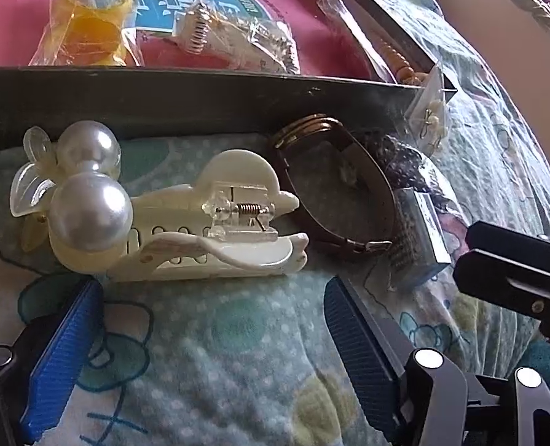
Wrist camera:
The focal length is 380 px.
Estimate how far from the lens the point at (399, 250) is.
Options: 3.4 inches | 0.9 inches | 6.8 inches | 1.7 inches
6.8 inches
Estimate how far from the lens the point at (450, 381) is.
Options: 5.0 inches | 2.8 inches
2.8 inches
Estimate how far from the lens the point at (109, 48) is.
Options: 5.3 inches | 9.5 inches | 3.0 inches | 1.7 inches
5.3 inches
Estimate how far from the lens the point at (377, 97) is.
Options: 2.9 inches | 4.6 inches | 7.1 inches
7.1 inches
